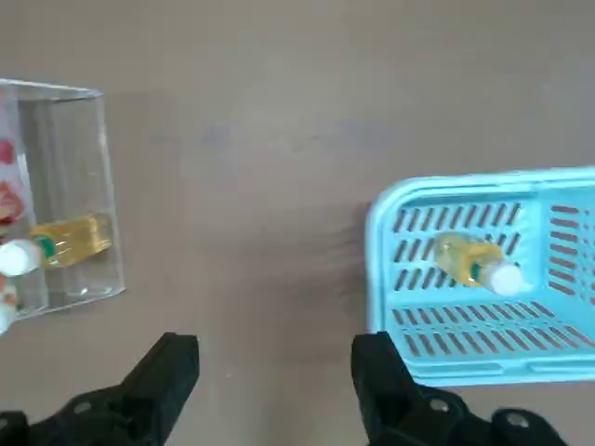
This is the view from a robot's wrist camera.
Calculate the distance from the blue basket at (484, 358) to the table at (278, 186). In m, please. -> ~0.360 metres
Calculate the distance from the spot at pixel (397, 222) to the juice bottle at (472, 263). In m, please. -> ~0.137 metres
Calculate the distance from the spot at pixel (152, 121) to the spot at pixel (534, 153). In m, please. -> ~0.582 metres
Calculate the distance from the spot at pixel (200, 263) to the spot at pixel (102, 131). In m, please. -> ~0.252 metres
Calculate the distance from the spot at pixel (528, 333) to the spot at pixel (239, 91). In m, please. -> ~0.524 metres
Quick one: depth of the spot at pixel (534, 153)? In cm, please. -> Its depth is about 54.1 centimetres.
